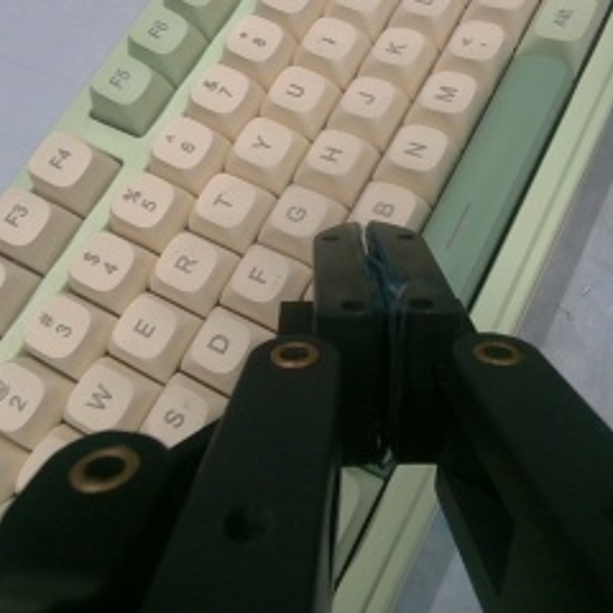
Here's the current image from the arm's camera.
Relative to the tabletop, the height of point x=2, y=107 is 0.0 cm.
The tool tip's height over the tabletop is 4.9 cm.
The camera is 14.8 cm above the tabletop.
